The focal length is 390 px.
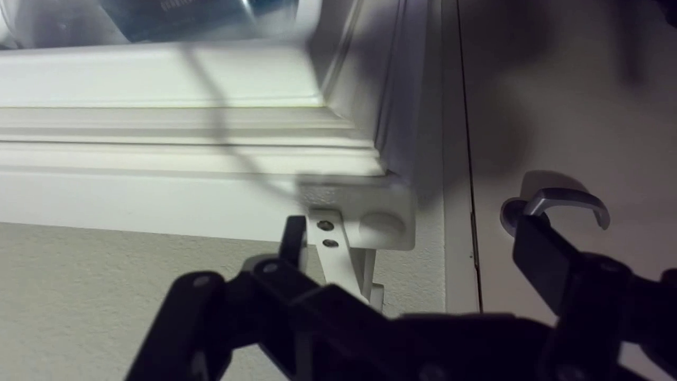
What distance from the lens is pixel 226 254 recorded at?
0.489 meters

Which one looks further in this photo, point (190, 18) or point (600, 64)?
point (600, 64)

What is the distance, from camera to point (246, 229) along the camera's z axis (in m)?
0.256

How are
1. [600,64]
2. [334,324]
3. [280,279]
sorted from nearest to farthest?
[334,324], [280,279], [600,64]

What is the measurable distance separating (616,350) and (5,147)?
0.334m

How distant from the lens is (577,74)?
852mm

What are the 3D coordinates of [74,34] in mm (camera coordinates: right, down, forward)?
(-210, -124, 307)

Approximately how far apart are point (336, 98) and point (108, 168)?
152 mm

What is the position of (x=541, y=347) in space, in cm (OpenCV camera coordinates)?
(4.3, 3.4, 8.4)

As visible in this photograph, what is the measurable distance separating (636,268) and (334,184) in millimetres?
538

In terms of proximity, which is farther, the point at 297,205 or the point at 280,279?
the point at 297,205

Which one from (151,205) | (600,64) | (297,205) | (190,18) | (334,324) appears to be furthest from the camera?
(600,64)

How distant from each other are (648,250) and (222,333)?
66.0 centimetres

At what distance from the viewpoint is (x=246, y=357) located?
0.430 metres

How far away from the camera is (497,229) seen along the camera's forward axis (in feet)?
1.841

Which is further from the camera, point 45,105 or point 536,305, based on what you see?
point 536,305

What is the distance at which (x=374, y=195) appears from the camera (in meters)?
0.216

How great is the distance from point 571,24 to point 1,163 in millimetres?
1190

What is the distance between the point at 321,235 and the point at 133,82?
0.155m

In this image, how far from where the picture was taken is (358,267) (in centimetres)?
27.2

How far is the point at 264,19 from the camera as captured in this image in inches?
11.99

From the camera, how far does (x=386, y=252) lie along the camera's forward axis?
0.518 meters

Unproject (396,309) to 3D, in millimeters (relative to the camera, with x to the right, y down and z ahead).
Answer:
(68, 142, 468)
